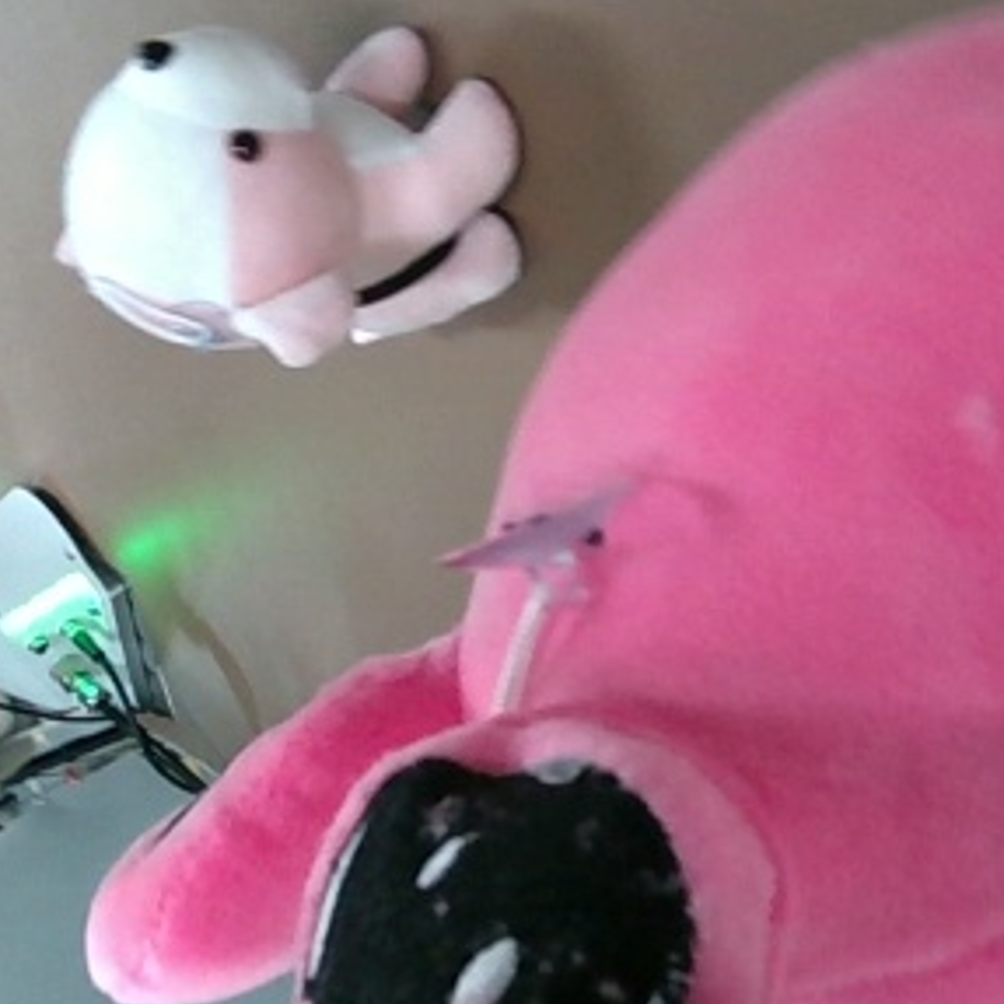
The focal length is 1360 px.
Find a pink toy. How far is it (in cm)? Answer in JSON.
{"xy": [243, 211], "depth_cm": 46.6}
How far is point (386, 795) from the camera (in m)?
0.126
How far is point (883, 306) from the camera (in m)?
0.161
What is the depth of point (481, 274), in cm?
56.3
